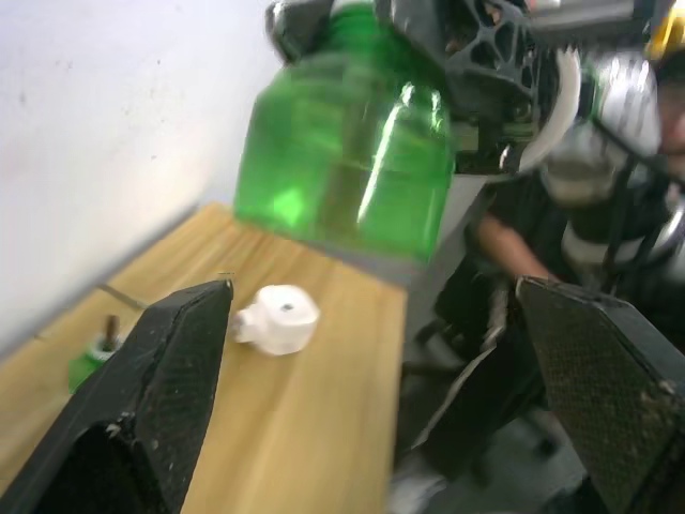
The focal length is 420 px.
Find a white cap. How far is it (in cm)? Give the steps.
Pixel: (279, 323)
Endpoints: (263, 352), (290, 286)
Size in pixels = √((290 - 263)² + (352 - 286)²) = 71 px
True size ≈ 6.6 cm
Depth = focal length × true size / size in pixels = 420 × 6.6 / 71 = 39.0 cm
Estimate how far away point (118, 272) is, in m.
0.416
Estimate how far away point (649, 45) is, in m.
0.119
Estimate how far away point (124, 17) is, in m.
0.274
